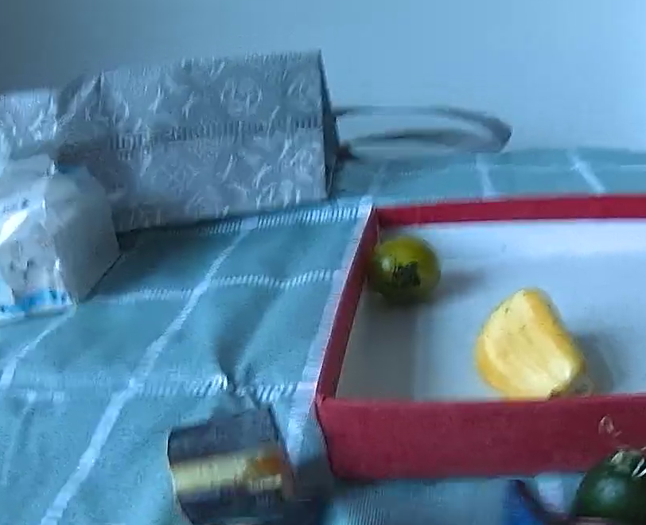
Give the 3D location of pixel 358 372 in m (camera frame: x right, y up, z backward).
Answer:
(0.014, -0.043, -0.232)

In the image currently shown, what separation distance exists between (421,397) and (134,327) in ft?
0.58

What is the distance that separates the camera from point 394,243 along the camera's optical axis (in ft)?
0.95

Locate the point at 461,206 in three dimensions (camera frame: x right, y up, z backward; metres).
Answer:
(0.078, 0.033, -0.334)

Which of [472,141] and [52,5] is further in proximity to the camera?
[52,5]

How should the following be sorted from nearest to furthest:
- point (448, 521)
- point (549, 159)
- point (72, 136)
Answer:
point (448, 521)
point (72, 136)
point (549, 159)

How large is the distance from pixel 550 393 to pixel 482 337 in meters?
0.04

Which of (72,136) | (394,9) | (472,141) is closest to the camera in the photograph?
(72,136)

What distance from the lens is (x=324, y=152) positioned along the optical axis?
0.46 metres

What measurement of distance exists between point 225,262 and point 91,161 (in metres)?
0.16

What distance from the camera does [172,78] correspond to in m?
0.44

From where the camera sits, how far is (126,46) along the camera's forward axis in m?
0.74

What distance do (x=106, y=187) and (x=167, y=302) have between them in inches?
6.07

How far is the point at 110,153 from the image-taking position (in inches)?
17.87

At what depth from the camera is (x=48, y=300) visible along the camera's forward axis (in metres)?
0.36

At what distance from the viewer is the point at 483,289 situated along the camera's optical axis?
29.5 cm

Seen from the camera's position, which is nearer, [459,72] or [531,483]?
[531,483]

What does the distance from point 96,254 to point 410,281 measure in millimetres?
235

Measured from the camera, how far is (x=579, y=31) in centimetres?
65.0

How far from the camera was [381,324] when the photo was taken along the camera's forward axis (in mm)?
271

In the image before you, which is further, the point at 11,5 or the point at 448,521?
the point at 11,5

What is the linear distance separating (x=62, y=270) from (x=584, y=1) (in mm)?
640

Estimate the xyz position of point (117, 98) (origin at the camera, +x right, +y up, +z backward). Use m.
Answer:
(-0.167, 0.135, -0.449)
